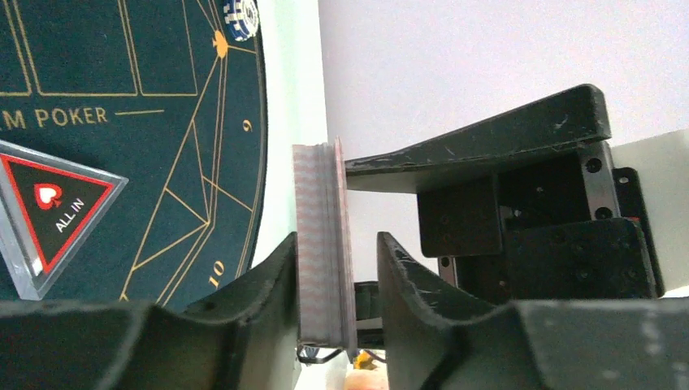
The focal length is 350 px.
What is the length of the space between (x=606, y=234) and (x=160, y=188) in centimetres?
24.6

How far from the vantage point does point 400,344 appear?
8.1 cm

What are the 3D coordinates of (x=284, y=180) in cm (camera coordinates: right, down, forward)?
(-8.5, -2.1, 47.7)

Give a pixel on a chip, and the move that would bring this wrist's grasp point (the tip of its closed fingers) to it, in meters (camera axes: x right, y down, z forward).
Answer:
(240, 17), offset (-0.094, -0.180, 0.166)

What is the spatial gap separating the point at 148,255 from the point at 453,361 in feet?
0.738

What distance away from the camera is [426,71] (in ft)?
2.297

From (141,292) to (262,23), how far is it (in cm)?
31.6

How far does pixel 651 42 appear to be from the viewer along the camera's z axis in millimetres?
610

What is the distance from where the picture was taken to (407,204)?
0.804 metres

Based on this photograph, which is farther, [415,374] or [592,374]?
[415,374]

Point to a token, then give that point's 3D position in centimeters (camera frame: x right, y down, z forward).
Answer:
(57, 212), at (-13.1, 0.7, 15.6)

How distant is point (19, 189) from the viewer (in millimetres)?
141

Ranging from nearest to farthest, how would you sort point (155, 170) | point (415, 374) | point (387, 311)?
point (415, 374) < point (387, 311) < point (155, 170)

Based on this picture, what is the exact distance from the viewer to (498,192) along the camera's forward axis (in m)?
0.158

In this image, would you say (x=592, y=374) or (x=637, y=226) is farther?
(x=637, y=226)

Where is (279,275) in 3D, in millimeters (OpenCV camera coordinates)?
(-18, 22, 95)

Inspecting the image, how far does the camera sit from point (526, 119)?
13.7 cm

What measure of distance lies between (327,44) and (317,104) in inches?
6.70

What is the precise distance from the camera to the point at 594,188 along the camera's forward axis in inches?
5.29
